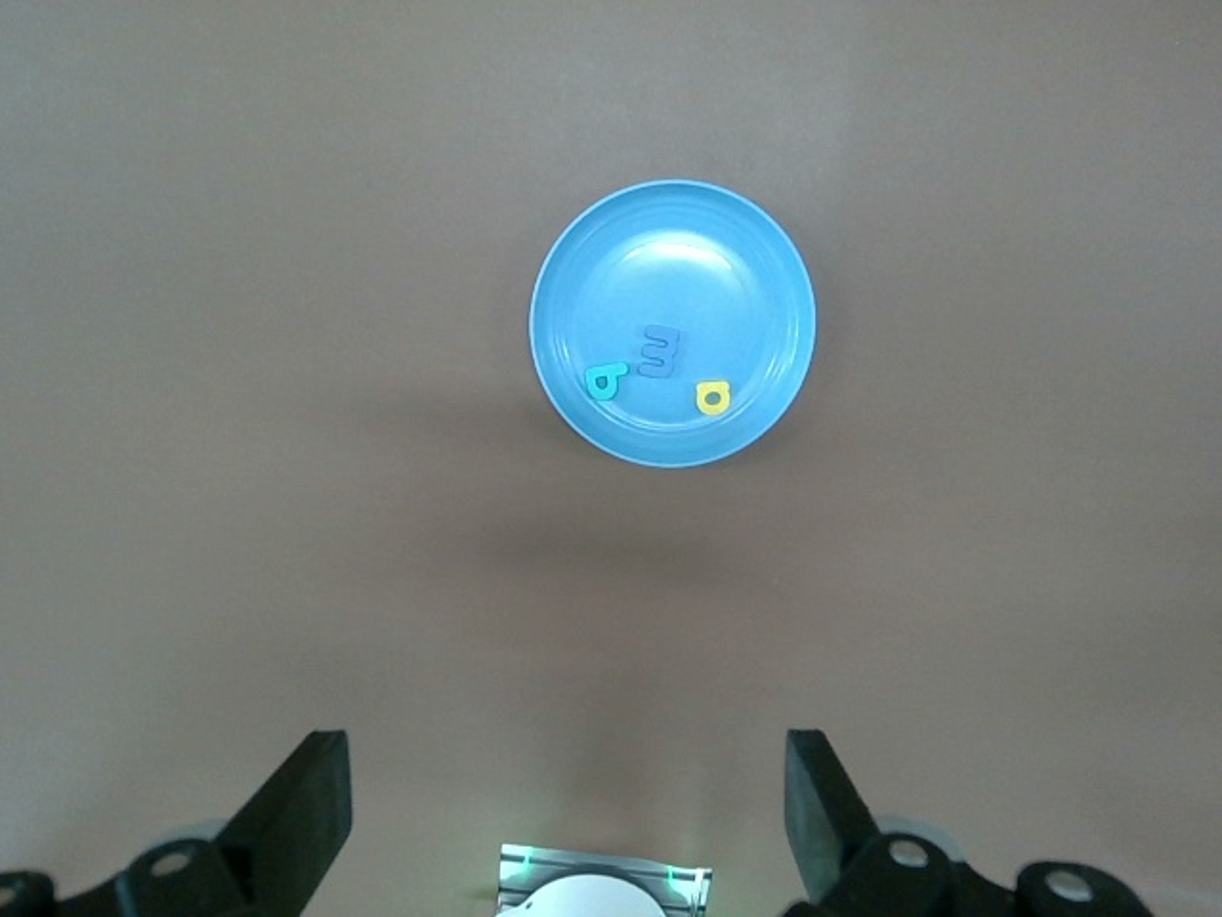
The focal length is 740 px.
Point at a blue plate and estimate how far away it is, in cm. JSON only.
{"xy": [669, 239], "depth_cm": 51.3}
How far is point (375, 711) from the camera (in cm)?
63.5
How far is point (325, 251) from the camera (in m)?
0.53
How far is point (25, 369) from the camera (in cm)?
55.5
